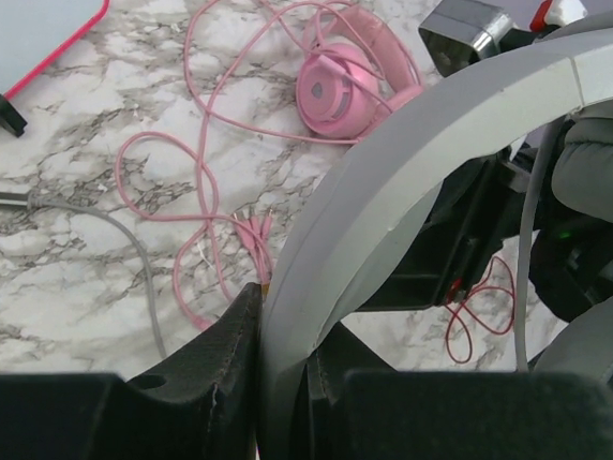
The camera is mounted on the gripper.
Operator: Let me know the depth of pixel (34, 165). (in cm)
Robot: 41.7 cm.
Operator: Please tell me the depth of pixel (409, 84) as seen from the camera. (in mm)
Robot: 643 mm.
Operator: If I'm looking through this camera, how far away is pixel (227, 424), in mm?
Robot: 71 mm.
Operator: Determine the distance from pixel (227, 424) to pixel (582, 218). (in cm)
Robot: 29.5 cm.
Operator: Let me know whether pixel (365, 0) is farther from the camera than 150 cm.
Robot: No.
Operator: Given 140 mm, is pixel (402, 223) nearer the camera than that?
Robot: Yes.
